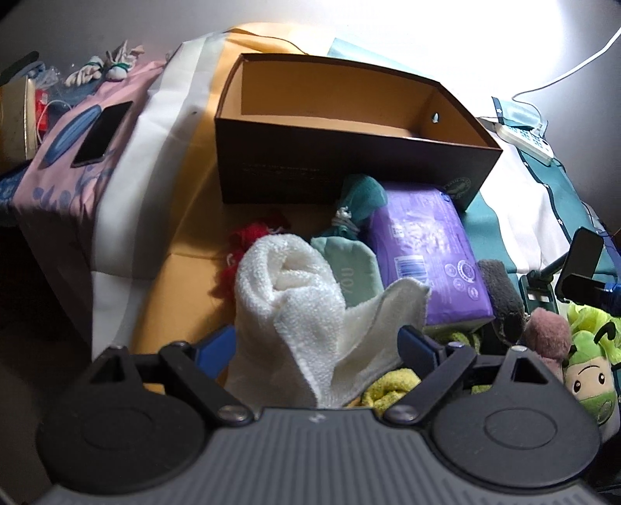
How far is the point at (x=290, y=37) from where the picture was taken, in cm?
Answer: around 47.0 centimetres
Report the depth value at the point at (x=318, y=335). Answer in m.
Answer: around 0.155 metres
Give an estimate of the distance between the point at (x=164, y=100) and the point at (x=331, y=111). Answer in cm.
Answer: around 27.4 centimetres
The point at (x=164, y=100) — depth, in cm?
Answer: around 35.8 centimetres
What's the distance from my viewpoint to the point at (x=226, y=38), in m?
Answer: around 0.409 metres
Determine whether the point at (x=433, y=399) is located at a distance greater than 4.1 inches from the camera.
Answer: no
